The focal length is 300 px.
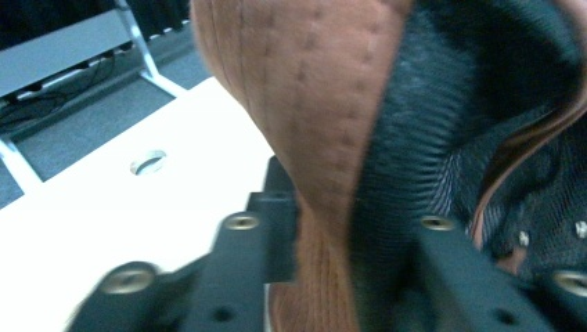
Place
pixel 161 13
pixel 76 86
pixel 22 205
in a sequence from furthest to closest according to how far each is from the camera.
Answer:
pixel 161 13, pixel 76 86, pixel 22 205

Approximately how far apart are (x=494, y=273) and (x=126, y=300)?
0.230 feet

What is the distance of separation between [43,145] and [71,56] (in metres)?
0.447

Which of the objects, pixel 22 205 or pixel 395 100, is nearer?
pixel 395 100

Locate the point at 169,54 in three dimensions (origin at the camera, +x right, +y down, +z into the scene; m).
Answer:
(-0.796, -0.718, 1.920)

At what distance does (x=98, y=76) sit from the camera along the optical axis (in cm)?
177.1

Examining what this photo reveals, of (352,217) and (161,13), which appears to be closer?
(352,217)

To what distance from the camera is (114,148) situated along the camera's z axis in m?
0.423

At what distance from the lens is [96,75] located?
1784 millimetres

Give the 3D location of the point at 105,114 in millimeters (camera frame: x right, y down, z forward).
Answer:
(-970, -271, 1543)

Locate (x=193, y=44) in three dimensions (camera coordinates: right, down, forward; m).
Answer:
(-0.666, -0.805, 1.982)

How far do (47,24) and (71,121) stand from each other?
488mm

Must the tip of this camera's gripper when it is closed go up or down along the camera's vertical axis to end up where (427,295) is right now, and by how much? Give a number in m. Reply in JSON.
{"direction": "down", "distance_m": 0.020}

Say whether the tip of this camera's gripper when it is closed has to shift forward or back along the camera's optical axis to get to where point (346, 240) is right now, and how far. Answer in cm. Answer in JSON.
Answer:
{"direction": "back", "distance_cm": 3.8}

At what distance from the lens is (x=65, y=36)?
1365 millimetres

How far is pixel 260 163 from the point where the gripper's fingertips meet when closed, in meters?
0.272

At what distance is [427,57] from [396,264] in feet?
0.159

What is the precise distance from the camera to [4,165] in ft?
4.315

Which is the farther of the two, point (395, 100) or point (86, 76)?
point (86, 76)

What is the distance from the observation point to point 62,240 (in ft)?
1.075

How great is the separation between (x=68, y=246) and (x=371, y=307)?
36.0 centimetres

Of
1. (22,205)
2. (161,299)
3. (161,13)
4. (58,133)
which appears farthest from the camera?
(161,13)

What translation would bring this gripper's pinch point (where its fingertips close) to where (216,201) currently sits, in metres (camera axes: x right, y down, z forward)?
(-0.098, 0.033, 0.233)

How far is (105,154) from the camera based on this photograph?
417mm

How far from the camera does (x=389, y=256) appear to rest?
0.073 m

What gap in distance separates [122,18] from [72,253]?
5.006 ft

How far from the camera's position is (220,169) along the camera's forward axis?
38.1 cm
